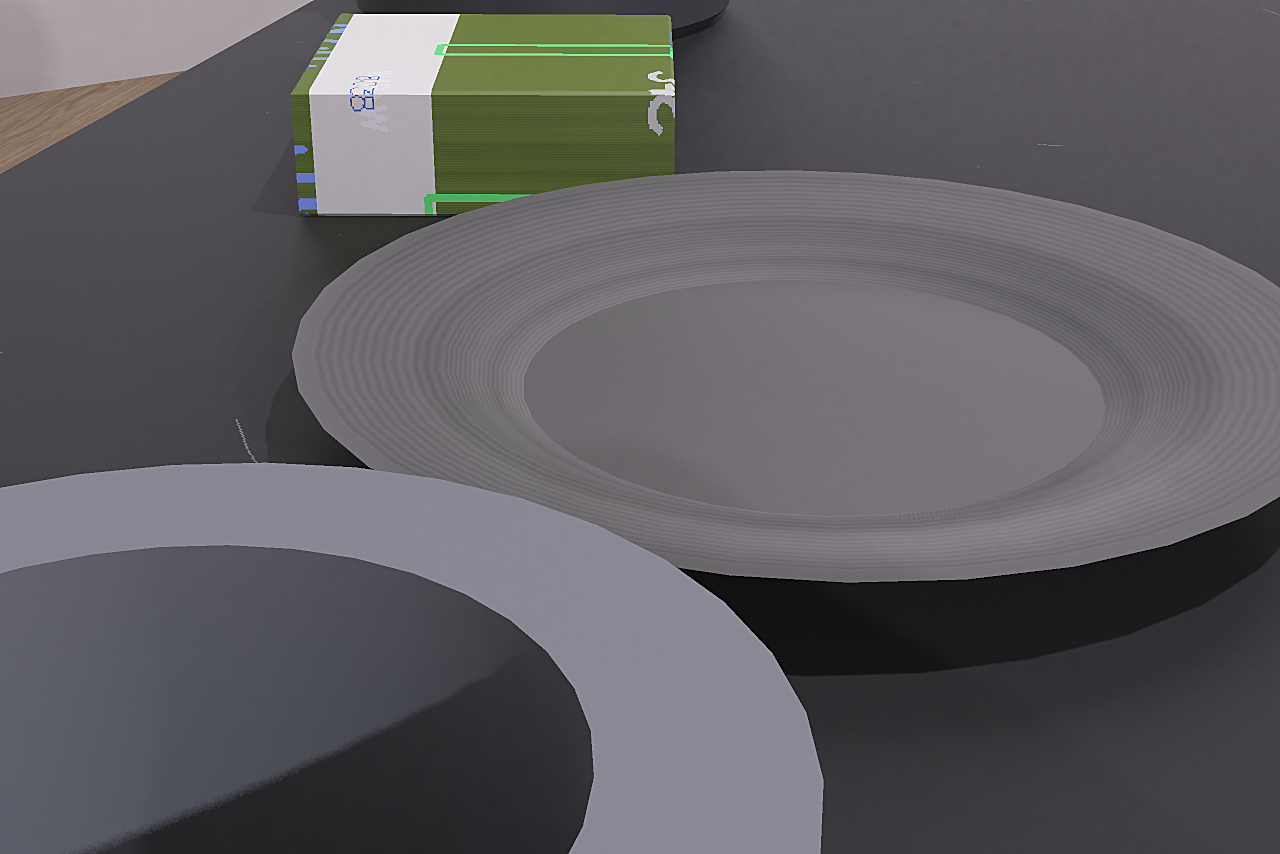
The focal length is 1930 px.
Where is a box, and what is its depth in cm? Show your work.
Position in the image: (479, 110)
Edge pixels: (292, 115), (674, 115)
Apparent size = 674 - 292 = 382 px
True size ≈ 8.3 cm
Depth = focal length * true size / apparent size = 1930 * 8.3 / 382 = 41.9 cm
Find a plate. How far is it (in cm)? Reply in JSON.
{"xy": [814, 372], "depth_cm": 34.1}
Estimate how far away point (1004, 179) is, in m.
0.46
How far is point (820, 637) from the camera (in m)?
0.27
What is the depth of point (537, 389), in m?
0.33
